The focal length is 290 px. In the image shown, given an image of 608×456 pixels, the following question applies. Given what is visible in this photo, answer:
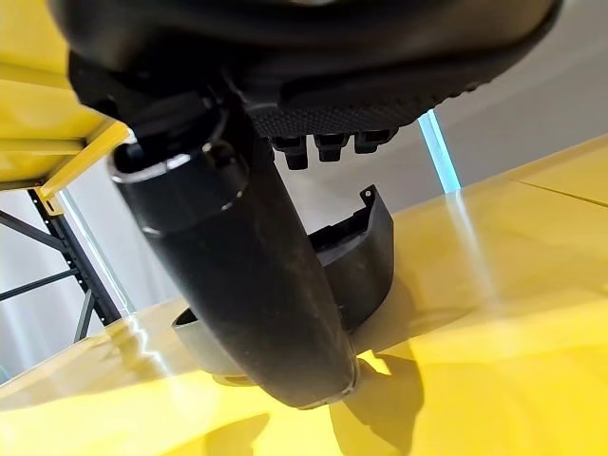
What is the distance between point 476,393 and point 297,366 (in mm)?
64

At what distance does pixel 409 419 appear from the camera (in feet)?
0.320

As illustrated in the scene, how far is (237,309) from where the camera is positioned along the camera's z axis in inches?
2.57

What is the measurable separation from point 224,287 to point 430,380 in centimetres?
9.2

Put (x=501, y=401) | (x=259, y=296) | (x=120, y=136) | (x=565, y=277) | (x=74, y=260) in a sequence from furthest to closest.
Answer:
(x=74, y=260) → (x=120, y=136) → (x=565, y=277) → (x=501, y=401) → (x=259, y=296)

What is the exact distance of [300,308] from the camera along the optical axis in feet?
0.241

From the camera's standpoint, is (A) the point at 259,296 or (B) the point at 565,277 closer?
(A) the point at 259,296

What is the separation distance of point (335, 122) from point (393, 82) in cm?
1.7

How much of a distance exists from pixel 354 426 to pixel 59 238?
1.010 m

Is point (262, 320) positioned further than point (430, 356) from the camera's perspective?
No

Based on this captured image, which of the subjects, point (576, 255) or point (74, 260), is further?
point (74, 260)

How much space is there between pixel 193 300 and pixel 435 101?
0.072 metres

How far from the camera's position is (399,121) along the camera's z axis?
7.5cm

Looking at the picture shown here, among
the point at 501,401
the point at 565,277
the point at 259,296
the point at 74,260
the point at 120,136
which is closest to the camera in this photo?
the point at 259,296

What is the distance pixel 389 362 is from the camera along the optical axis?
0.126m

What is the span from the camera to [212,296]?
6.4cm

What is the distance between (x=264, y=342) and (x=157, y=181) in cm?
4.4

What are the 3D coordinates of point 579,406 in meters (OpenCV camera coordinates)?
(0.076, 0.047, 0.078)

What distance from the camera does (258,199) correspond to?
6.0 cm

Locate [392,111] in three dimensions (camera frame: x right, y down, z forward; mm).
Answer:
(22, -30, 69)

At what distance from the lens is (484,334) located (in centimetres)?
12.0

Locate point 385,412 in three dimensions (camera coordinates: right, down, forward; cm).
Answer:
(3.0, 6.4, 10.4)

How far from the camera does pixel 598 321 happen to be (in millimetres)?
103
